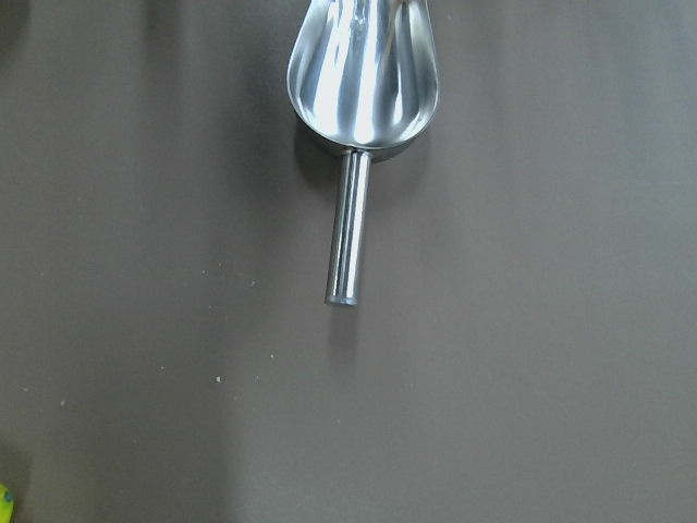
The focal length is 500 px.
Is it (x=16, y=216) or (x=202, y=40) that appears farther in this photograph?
(x=202, y=40)

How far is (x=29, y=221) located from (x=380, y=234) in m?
0.229

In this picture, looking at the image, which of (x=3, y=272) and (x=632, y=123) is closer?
(x=3, y=272)

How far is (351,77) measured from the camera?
331 mm

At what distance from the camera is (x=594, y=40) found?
0.374 m

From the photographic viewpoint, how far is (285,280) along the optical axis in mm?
335

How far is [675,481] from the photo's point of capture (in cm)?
34.1

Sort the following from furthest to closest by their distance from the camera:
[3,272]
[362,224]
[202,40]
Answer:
[202,40]
[3,272]
[362,224]

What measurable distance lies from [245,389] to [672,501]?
0.297 metres

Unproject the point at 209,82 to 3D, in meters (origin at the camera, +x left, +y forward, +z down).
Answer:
(0.096, 0.346, -0.122)

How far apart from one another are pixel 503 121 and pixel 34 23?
33.1cm

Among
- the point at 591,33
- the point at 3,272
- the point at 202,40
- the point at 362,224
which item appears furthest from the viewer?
the point at 591,33

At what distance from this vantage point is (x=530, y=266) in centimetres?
35.0

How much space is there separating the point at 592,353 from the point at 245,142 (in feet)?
0.915

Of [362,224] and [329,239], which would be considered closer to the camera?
[362,224]

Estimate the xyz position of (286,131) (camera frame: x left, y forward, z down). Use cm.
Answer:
(4.3, 34.6, -8.8)

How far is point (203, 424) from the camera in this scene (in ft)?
1.050

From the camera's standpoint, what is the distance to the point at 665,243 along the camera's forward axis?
1.182 ft

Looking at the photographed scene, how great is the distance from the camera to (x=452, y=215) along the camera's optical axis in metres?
0.350

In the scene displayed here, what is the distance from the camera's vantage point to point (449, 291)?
34.3 cm

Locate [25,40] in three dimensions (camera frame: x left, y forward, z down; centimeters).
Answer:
(21.9, 33.8, -14.8)

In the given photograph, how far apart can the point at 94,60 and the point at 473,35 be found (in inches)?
10.46

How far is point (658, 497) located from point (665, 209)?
199 mm
